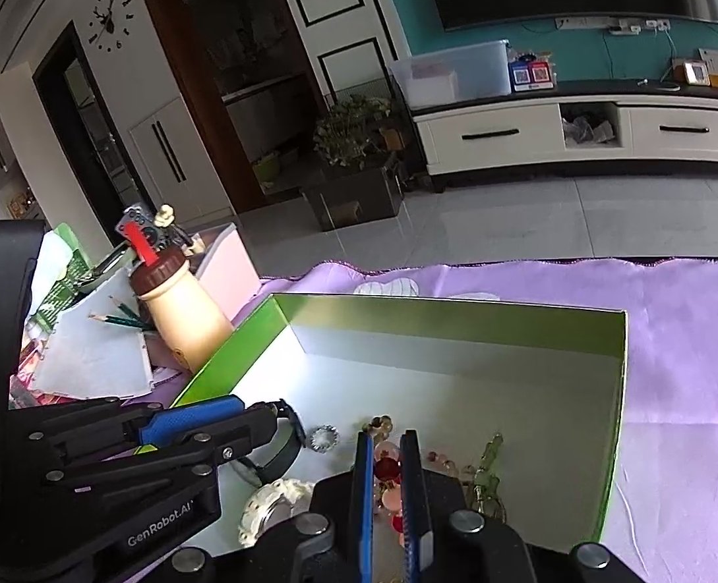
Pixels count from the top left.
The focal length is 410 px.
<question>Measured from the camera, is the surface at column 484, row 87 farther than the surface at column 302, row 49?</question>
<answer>No.</answer>
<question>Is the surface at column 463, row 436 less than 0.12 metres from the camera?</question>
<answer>No.</answer>
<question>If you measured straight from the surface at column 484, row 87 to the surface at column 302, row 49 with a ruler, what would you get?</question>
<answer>~0.98 metres.</answer>
